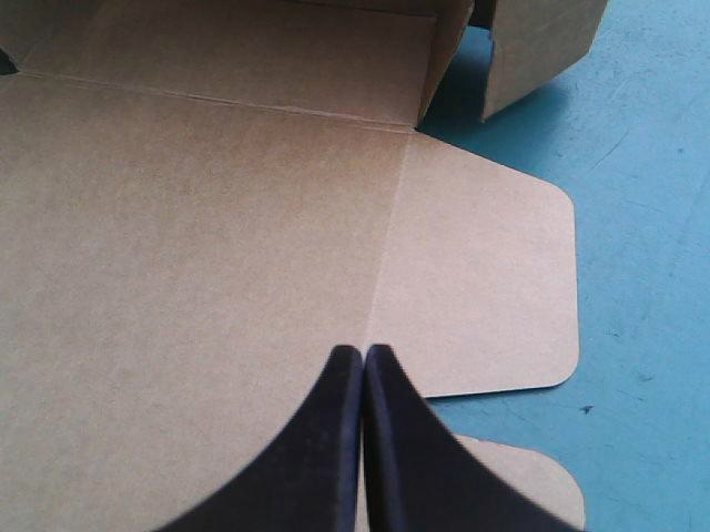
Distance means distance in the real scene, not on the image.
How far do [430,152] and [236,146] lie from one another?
0.390 ft

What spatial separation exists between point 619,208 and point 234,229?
0.216 meters

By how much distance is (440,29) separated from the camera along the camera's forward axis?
0.371 metres

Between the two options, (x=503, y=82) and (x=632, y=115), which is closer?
(x=503, y=82)

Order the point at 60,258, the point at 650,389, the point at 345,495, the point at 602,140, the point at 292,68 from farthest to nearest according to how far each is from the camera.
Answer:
the point at 292,68, the point at 602,140, the point at 60,258, the point at 650,389, the point at 345,495

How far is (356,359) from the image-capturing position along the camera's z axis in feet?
0.359

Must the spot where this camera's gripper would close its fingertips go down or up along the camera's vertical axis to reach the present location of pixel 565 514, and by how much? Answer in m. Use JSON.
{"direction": "down", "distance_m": 0.079}

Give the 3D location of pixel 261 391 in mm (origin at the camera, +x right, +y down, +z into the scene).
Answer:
(-42, 69, 249)

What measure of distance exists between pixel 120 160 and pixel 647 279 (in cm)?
30.1

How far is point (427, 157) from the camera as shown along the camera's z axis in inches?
13.10

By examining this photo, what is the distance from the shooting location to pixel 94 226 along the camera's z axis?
299mm

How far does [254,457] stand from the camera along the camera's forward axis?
23.3 centimetres

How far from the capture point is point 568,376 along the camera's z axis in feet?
0.839

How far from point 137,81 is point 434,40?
0.205 meters

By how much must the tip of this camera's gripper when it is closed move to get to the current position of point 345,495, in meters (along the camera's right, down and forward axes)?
(-0.002, -0.001, -0.056)

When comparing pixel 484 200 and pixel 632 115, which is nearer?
pixel 484 200

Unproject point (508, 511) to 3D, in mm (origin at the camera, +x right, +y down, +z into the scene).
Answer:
(18, 31, 63)

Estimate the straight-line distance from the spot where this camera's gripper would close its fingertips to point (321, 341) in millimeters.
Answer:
142

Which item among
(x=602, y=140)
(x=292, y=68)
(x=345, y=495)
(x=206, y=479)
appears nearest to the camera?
(x=345, y=495)

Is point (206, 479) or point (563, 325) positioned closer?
point (206, 479)

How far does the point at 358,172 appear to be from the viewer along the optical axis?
0.325 meters

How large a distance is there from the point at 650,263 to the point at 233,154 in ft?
0.791

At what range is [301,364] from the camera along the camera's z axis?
0.841 ft

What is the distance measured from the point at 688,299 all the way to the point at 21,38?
0.443 m

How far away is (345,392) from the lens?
0.095 metres

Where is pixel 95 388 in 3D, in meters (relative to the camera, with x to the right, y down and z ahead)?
(-0.116, 0.067, 0.248)

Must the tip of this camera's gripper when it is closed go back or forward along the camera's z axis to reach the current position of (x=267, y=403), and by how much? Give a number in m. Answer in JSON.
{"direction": "forward", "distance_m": 0.123}
